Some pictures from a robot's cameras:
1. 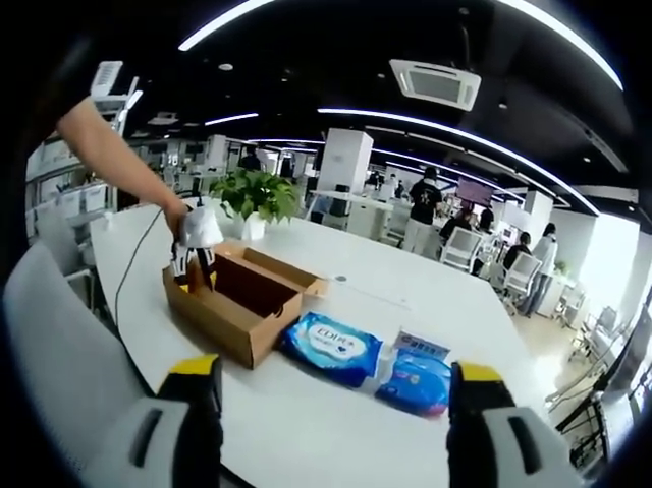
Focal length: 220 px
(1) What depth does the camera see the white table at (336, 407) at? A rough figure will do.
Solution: About 11 inches from the camera.
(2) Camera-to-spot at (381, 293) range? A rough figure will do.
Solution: That's 26 inches.
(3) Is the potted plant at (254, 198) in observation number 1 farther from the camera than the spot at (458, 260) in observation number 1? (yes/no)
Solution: No.
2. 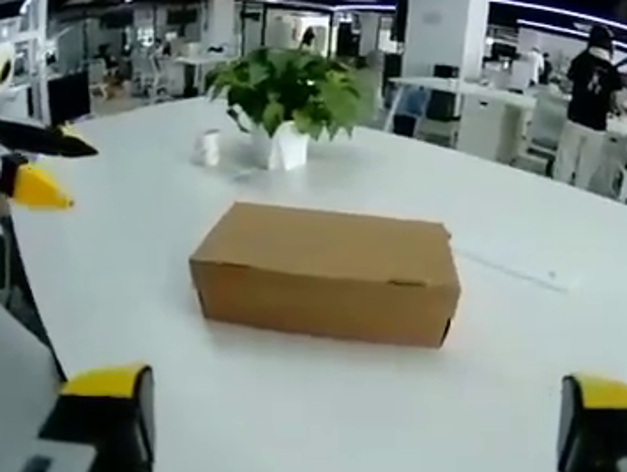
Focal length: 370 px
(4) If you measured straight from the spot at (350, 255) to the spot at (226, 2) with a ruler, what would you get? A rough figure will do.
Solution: About 264 inches.
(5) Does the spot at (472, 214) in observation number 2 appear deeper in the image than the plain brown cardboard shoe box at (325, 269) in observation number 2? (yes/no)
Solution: Yes.
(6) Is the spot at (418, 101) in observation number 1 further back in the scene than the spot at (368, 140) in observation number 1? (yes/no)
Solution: No.
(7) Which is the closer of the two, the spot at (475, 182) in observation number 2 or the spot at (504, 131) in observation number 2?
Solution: The closer one is the spot at (475, 182) in observation number 2.
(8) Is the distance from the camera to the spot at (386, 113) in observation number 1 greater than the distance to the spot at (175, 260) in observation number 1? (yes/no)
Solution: Yes.
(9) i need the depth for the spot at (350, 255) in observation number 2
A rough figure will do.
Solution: That's 16 inches.
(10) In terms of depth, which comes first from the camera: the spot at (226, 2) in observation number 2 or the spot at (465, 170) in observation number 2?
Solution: Closer: the spot at (465, 170) in observation number 2
